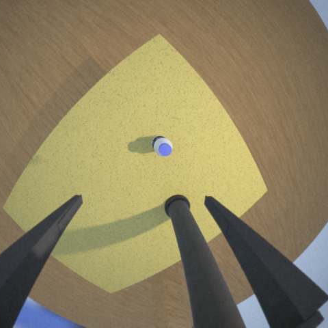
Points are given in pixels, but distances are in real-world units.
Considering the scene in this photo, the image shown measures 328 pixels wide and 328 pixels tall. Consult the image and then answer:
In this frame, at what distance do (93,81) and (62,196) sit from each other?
1092mm

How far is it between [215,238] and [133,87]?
192.6 cm

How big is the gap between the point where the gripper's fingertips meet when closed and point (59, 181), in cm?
49.3

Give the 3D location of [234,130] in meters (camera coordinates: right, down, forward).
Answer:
(0.244, -0.115, 0.519)

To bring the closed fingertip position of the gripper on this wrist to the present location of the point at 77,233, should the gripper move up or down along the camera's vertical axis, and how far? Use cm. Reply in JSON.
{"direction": "down", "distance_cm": 25.2}

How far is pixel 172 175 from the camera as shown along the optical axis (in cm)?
52.8

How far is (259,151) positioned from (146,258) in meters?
1.581

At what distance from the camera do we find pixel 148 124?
47.3 cm

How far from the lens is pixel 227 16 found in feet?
3.733

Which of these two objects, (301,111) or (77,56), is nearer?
(77,56)

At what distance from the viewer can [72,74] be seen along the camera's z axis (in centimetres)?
111.2

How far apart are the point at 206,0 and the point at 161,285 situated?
2.809 meters

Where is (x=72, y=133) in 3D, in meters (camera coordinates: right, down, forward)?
(-0.282, -0.099, 0.442)

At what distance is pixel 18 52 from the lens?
892mm

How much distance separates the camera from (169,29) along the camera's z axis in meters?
1.129

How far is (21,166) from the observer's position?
1232mm

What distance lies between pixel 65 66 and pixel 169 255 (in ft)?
5.339

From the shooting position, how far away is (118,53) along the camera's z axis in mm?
1131

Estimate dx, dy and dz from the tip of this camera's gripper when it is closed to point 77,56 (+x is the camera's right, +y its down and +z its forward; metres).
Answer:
(-0.719, -1.000, 0.948)

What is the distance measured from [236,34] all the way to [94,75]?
149.5 cm

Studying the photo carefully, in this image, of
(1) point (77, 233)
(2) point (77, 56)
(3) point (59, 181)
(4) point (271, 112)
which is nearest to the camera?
(3) point (59, 181)

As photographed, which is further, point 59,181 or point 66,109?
point 66,109

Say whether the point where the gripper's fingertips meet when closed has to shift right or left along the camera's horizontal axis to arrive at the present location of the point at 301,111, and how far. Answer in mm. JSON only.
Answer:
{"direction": "right", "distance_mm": 1886}

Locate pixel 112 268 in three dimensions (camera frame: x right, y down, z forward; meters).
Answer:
(-0.223, 0.483, 0.612)

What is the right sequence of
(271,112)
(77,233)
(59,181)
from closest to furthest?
(59,181) < (77,233) < (271,112)

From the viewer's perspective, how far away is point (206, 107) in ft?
1.592
